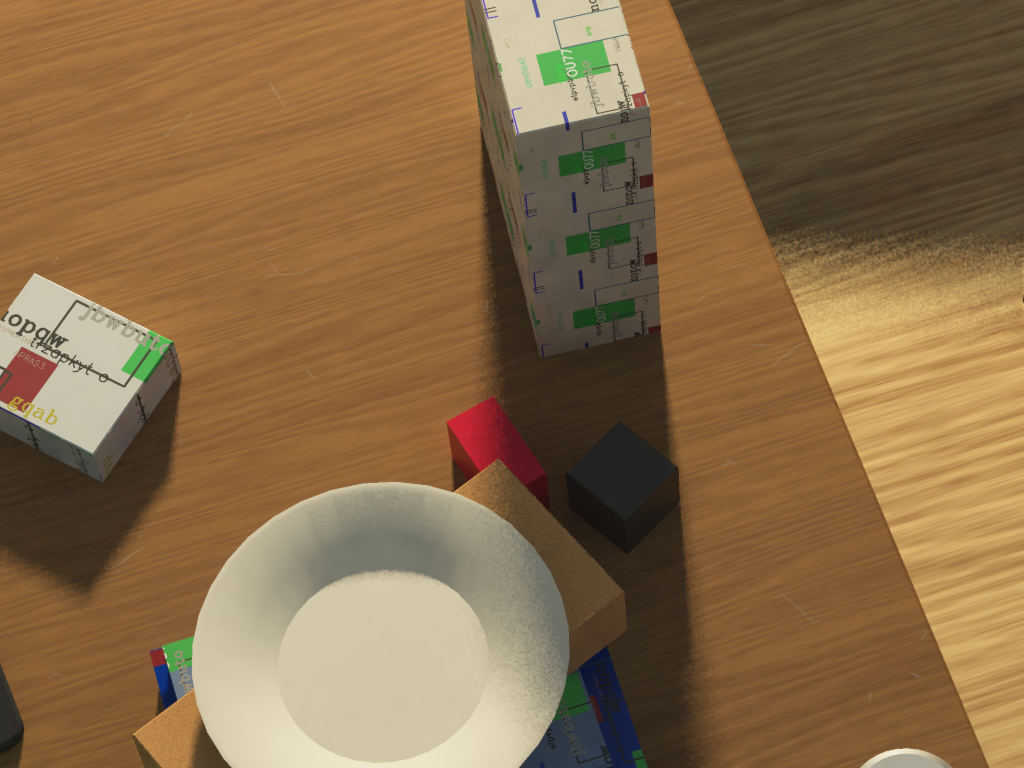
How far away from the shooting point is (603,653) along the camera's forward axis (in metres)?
1.671

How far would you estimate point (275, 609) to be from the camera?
5.333 feet

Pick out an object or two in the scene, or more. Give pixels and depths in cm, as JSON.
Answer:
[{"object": "plate", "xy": [381, 637], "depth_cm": 162.0}]

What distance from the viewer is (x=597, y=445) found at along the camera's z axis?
1720 millimetres

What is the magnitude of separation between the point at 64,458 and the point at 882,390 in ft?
3.225

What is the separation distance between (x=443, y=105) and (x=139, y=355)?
0.726 feet

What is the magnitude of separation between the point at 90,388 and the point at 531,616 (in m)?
0.285

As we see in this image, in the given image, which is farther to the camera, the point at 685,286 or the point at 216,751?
the point at 685,286

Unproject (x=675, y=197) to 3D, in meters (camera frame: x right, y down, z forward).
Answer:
(0.084, -0.096, 1.830)

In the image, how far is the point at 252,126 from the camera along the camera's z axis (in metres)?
1.867

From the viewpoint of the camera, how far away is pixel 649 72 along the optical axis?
1.868 meters

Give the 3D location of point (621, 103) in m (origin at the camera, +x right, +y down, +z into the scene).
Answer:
(0.050, -0.127, 1.613)

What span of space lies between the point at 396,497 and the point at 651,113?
31.6 centimetres

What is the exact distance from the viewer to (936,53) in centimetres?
275.9

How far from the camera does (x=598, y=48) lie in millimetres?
1628

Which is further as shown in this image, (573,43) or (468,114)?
(468,114)

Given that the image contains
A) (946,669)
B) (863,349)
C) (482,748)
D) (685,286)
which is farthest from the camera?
(863,349)

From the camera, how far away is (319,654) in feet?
5.307
